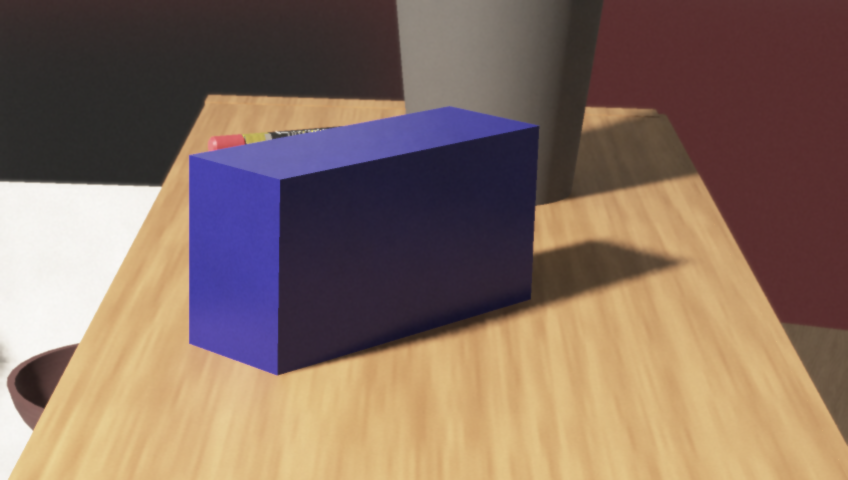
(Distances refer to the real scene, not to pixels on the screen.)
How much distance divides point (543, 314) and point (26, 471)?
7.07 inches

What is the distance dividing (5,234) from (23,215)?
11 millimetres

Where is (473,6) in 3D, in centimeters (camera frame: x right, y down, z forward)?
(1.6, -7.8, 67.5)

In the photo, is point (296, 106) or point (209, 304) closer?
point (209, 304)

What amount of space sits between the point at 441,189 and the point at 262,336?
68 mm

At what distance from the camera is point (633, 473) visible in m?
0.467

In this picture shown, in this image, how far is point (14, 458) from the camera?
763mm

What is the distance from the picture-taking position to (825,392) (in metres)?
4.566

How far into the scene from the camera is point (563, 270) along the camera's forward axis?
62.8 cm

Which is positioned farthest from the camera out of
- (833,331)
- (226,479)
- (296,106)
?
(833,331)

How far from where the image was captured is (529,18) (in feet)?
2.219

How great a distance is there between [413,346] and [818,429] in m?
0.114

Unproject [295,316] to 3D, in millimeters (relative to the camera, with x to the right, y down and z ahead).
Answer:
(-33, 20, 525)

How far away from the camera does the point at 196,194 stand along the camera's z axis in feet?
1.752

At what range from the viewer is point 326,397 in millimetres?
510

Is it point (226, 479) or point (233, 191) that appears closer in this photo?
point (226, 479)

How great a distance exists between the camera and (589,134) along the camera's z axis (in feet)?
2.687
